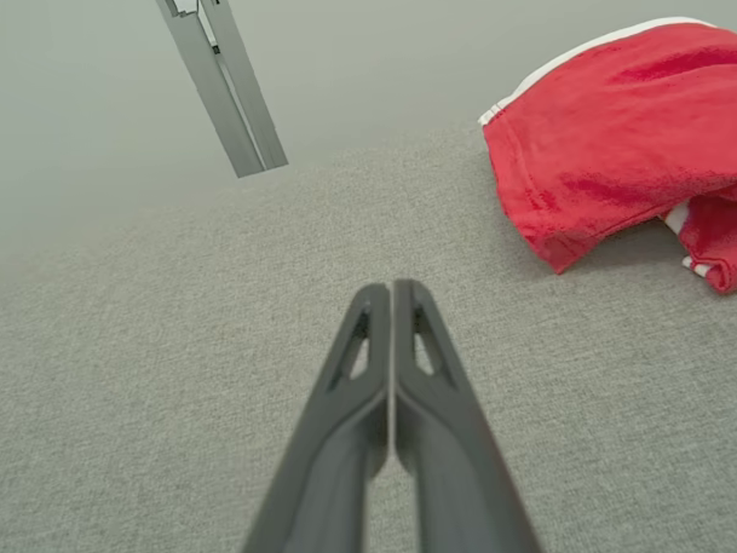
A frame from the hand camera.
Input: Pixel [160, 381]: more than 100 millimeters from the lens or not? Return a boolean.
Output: True
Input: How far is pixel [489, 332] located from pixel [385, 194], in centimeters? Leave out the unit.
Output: 15.3
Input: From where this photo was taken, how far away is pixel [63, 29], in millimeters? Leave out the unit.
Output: 705
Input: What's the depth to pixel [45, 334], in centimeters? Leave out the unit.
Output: 36.2
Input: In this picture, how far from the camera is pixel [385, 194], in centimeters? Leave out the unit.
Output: 39.0
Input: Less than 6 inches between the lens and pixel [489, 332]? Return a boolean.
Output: False
